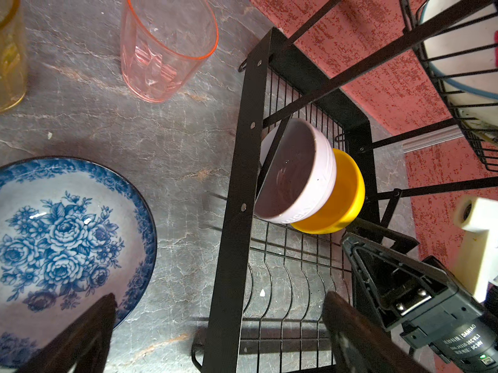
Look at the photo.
(1) How far away along the pointing direction is the dish rack at pixel [280, 267] from the gripper fingertips? Tell me briefly.
Solution: Around 6.4 inches to go.
(2) distance camera the yellow bowl at pixel [336, 214]
Tell me briefly.
Solution: I'd say 9.7 inches.
(3) How far off is the blue-white bowl at pixel [42, 240] from the hand's fingertips? Tell me briefly.
Solution: The fingertips are 6.1 inches from the blue-white bowl at pixel [42, 240].
(4) Relative to the hand, does the yellow bowl at pixel [336, 214] fall on the left or right? Tell me briefly.
Solution: It's right for the yellow bowl at pixel [336, 214].
(5) how far sideways is the dish rack at pixel [280, 267] from the tool tip
Tell me briefly.
Solution: Something like 3.6 inches right.
